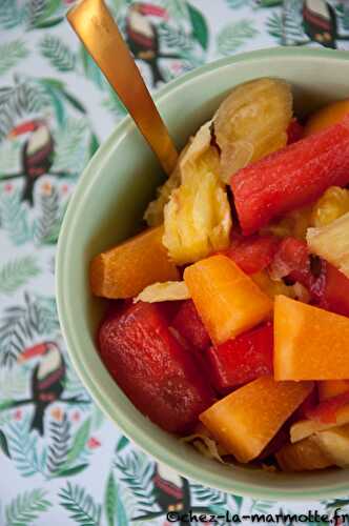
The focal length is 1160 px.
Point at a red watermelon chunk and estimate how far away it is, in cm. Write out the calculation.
Location: (154, 367)
Edges: (116, 314), (193, 424)
Size in the image = sqrt((193 - 116)^2 + (424 - 314)^2) = 134 px
Actual size ≈ 4.7 cm
Depth = focal length * actual size / size in the image = 1160 * 4.7 / 134 = 40.7 cm
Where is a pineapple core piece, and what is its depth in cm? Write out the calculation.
Location: (198, 213)
Edges: (188, 262), (210, 147)
Size in the image = sqrt((210 - 188)^2 + (262 - 147)^2) = 117 px
Actual size ≈ 4.1 cm
Depth = focal length * actual size / size in the image = 1160 * 4.1 / 117 = 40.6 cm
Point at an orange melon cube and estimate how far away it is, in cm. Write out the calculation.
Location: (253, 415)
Edges: (216, 439), (311, 382)
Size in the image = sqrt((311 - 216)^2 + (439 - 382)^2) = 111 px
Actual size ≈ 3.8 cm
Depth = focal length * actual size / size in the image = 1160 * 3.8 / 111 = 39.7 cm
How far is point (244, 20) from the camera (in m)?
0.508
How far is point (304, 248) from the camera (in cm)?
39.7
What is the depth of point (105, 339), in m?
0.409
